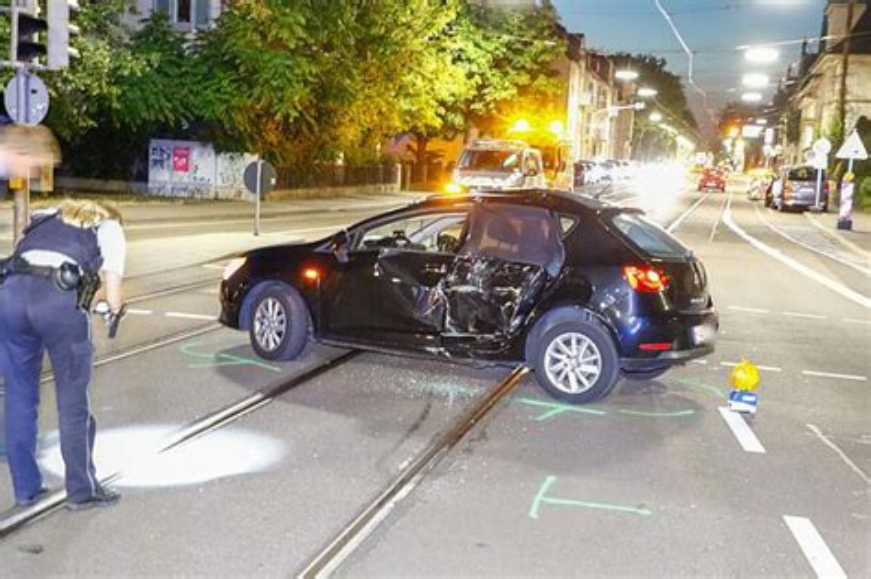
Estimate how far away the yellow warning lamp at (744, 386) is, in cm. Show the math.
Edge pixels: (747, 359), (742, 413)
Actual span: about 39.6 cm
Span in the image = sqrt((747 - 742)^2 + (413 - 359)^2) = 54 px
Focal length: about 1080 px
Distance = focal length * actual span / span in the image = 1080 * 39.6 / 54 = 792.0 cm
